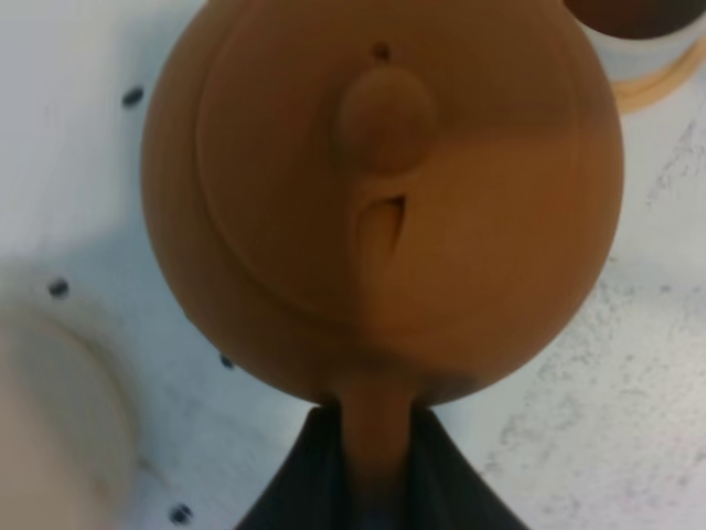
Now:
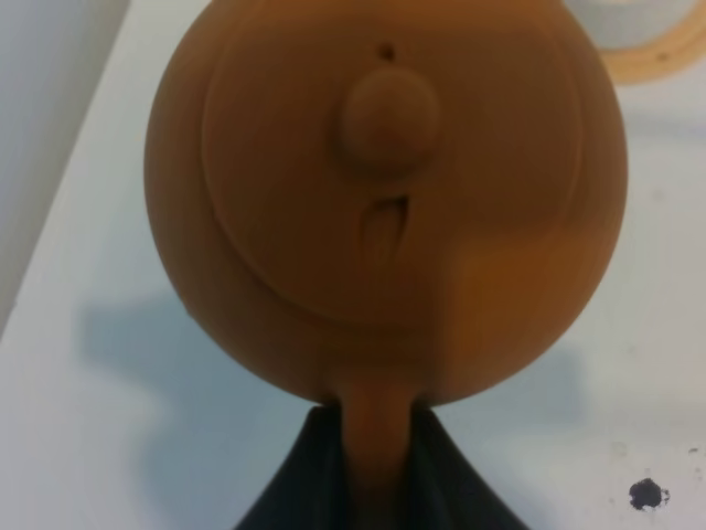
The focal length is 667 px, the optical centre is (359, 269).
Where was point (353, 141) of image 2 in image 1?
moved
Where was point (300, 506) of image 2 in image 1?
on the gripper
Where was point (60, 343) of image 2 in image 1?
out of view
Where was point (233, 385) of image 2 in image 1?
out of view
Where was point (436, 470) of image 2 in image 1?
on the gripper
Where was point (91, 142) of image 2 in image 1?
out of view
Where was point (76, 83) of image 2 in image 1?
out of view
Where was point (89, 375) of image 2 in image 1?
out of view
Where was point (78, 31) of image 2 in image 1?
out of view
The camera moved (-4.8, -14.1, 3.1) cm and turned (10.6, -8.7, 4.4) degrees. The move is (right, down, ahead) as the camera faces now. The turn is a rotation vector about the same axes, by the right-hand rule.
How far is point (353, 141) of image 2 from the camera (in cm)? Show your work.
In image 1: it moved, so can't triangulate
Depth ≈ 9.7 cm
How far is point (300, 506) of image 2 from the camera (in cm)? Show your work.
In image 1: it moves with the camera, so can't triangulate
Depth ≈ 8.7 cm
